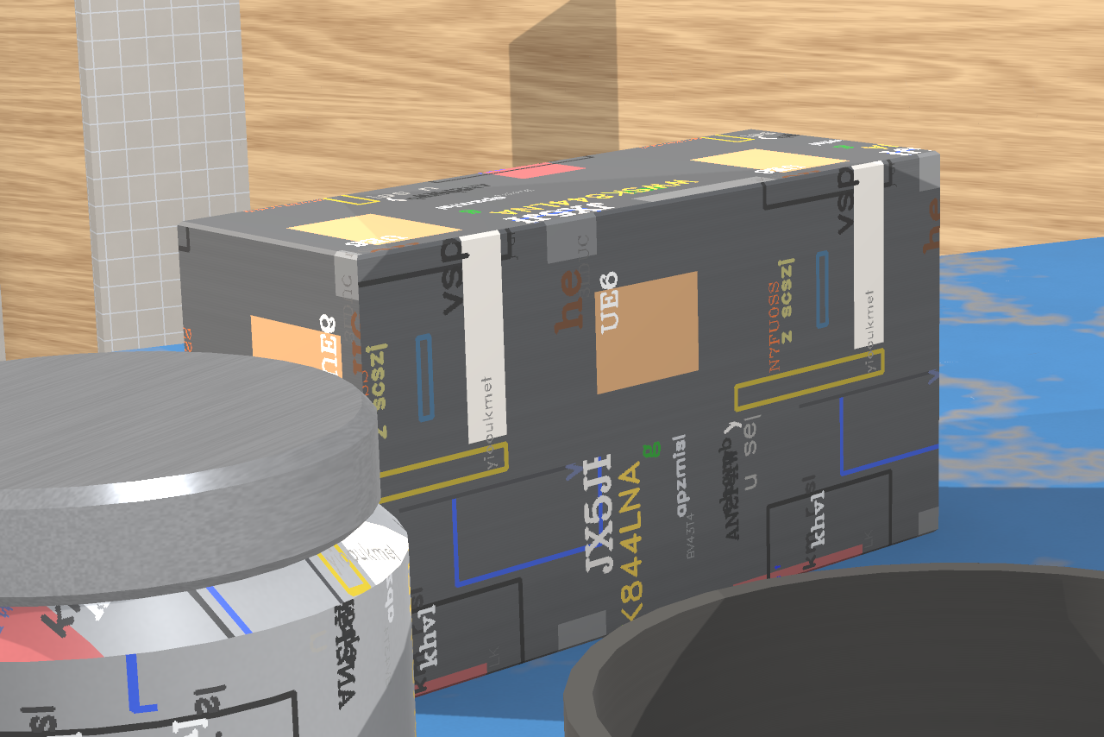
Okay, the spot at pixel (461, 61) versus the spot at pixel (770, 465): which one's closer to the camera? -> The spot at pixel (770, 465).
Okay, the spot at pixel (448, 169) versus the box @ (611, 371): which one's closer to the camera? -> The box @ (611, 371).
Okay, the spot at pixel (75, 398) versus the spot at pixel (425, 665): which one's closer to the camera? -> The spot at pixel (75, 398).
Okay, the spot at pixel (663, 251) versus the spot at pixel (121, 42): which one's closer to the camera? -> The spot at pixel (663, 251).
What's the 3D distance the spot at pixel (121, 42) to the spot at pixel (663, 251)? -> 2.68 m.
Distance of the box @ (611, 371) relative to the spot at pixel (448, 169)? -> 3.68 m.
